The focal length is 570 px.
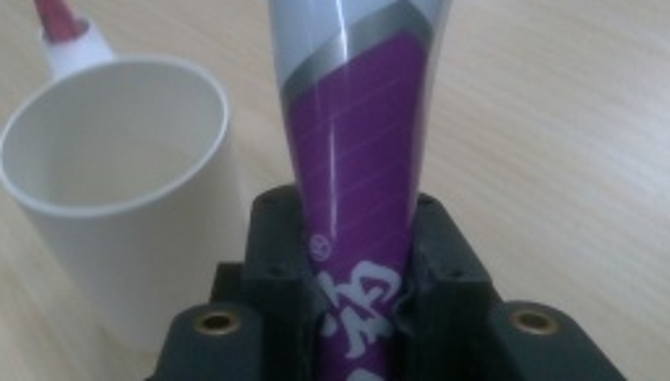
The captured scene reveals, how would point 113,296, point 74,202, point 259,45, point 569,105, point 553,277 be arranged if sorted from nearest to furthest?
1. point 113,296
2. point 74,202
3. point 553,277
4. point 569,105
5. point 259,45

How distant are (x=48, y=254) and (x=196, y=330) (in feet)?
0.762

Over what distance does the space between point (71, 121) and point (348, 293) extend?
0.161 meters

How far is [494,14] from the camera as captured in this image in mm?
400

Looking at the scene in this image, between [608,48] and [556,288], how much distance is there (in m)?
0.194

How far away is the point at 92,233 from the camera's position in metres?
0.157

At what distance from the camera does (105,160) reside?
0.219 metres

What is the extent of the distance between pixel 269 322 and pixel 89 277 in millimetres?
133

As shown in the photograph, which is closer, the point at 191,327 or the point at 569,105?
the point at 191,327

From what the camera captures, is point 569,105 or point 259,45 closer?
point 569,105

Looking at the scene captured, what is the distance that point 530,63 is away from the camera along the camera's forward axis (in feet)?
1.185

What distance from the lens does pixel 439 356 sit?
0.249 feet

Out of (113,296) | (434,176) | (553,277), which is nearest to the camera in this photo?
(113,296)

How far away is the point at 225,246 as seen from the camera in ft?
0.659

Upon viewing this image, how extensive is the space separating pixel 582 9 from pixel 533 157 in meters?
0.160

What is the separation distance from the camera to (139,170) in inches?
9.08

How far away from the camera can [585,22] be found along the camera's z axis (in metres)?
0.391

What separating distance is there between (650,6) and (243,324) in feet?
1.404

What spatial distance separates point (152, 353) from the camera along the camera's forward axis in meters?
0.228

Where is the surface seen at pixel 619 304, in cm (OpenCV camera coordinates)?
(11.8, 4.7, 24.6)

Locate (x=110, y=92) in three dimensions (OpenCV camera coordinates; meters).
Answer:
(-0.084, -0.037, 0.205)

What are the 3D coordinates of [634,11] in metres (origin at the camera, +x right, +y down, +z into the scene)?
(0.201, -0.121, 0.398)
